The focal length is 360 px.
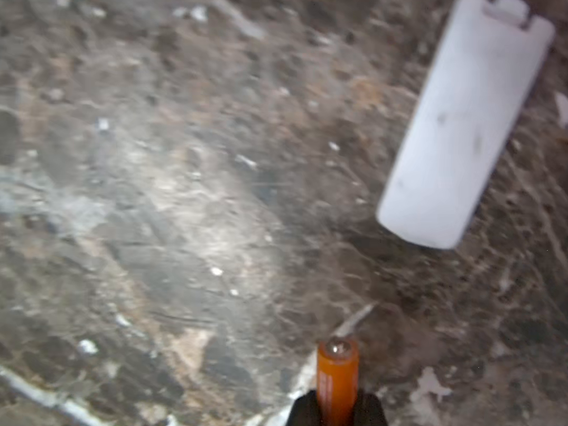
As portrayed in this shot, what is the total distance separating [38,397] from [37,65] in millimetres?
106

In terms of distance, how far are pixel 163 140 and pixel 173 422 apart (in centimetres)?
9.1

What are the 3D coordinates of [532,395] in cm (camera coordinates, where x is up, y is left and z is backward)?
(-5.6, -8.2, -10.6)

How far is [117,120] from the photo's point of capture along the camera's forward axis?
11.4 centimetres

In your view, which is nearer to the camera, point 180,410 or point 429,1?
point 429,1

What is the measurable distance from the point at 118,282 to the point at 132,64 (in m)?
0.064

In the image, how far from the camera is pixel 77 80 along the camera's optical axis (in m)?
0.113

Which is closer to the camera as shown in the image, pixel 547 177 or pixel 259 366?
pixel 547 177

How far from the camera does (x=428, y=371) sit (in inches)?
4.38

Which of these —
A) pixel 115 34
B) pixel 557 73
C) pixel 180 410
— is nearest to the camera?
pixel 557 73

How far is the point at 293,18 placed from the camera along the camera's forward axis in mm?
99

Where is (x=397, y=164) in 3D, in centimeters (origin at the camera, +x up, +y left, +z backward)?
(1.3, -3.2, -9.6)

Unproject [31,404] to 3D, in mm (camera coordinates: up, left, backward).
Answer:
(-64, 88, -140)

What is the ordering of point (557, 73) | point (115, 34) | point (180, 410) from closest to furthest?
point (557, 73)
point (115, 34)
point (180, 410)

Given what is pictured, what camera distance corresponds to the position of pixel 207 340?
0.403ft

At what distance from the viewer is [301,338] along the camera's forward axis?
117mm

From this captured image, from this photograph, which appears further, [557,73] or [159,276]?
[159,276]

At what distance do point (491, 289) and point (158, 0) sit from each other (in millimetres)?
125

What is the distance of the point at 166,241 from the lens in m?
0.119

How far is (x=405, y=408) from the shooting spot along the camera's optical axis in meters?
0.115

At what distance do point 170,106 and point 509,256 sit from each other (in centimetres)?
11.0

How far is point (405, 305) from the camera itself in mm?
108

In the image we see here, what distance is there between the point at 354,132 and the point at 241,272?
0.177 ft
